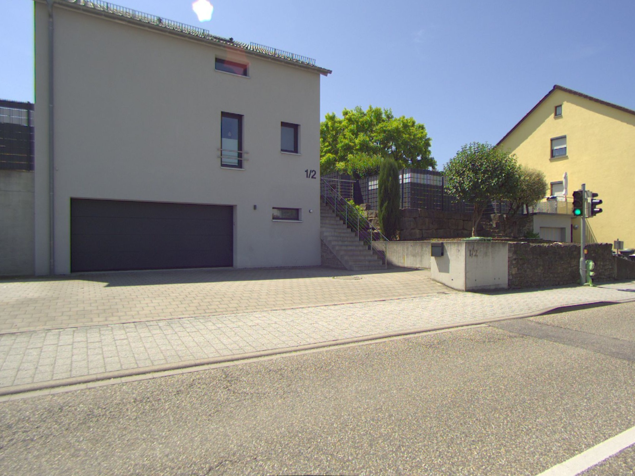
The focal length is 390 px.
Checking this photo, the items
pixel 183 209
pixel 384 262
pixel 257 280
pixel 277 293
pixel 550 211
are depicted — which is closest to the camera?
pixel 277 293

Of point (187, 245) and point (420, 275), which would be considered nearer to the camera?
point (420, 275)

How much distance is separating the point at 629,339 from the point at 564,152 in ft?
71.7

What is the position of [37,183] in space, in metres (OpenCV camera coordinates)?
(-7.72, -1.43, 10.68)

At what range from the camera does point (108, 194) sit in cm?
1158

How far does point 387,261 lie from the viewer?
15485mm

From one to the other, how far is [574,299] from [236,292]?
7898 mm

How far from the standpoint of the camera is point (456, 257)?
10649 mm

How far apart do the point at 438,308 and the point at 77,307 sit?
6.68 m

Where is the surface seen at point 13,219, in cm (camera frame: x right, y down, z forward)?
(-827, -47, 1055)

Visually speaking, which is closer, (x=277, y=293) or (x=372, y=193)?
(x=277, y=293)

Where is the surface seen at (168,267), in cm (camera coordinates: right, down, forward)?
(-494, 93, 1284)

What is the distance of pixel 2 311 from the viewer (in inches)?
233

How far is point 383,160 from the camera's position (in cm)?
1642

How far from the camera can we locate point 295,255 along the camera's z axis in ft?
48.8

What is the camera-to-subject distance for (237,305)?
739cm

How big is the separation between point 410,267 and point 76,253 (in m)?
10.6

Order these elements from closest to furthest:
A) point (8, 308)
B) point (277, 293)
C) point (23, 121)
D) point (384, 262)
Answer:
point (8, 308) < point (277, 293) < point (23, 121) < point (384, 262)

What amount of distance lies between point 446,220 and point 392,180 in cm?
336

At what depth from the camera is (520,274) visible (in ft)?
38.6

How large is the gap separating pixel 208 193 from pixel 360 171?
9578 millimetres

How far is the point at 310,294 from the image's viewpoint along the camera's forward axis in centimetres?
864

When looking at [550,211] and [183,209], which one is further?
[550,211]
